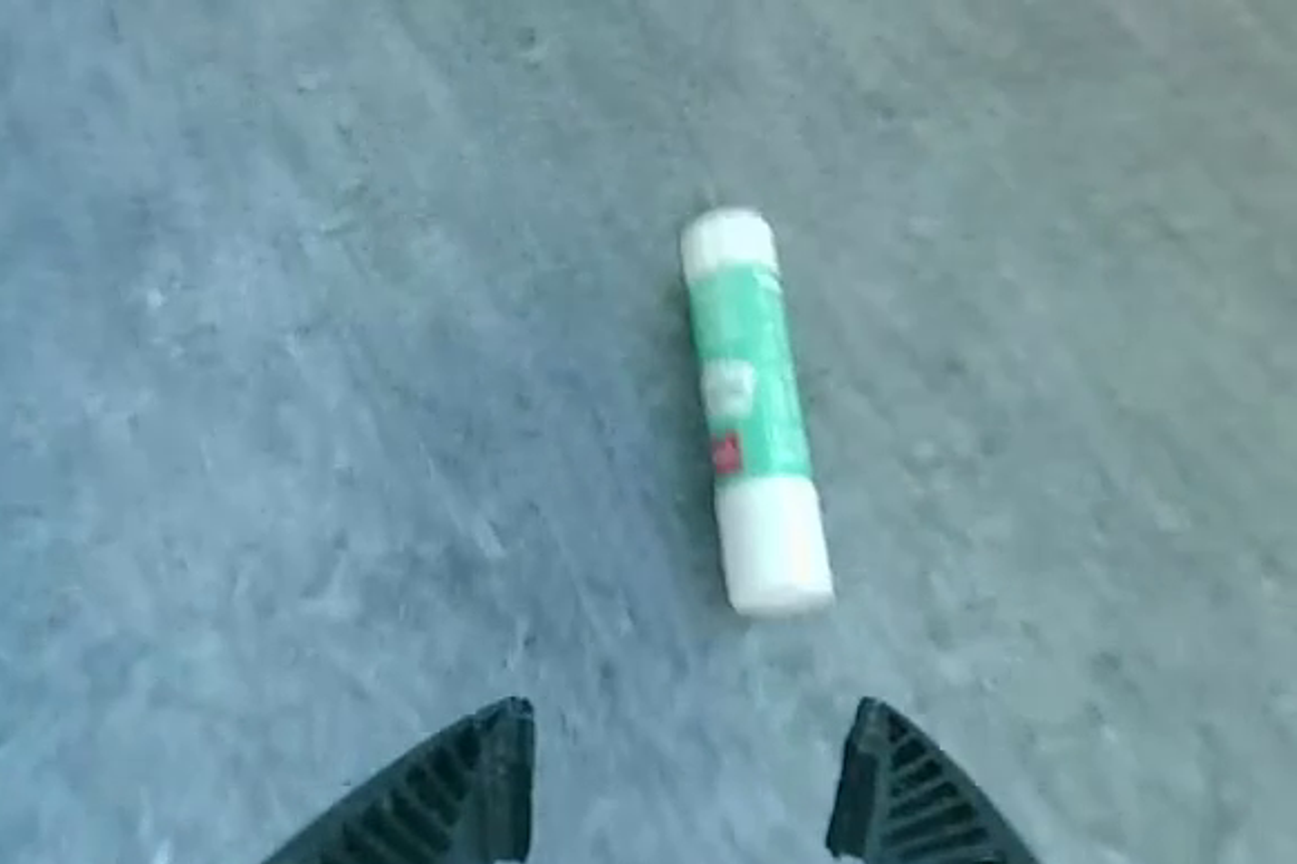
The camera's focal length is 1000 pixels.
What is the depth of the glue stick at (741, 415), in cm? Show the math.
Actual size: about 1.9 cm
Endpoints: (706, 421), (801, 405)
Size in the image = sqrt((801 - 706)^2 + (421 - 405)^2) = 96 px
Depth = focal length * actual size / size in the image = 1000 * 1.9 / 96 = 19.8 cm
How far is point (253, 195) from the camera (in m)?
0.23
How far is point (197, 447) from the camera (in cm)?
21.3
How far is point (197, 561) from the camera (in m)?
0.20
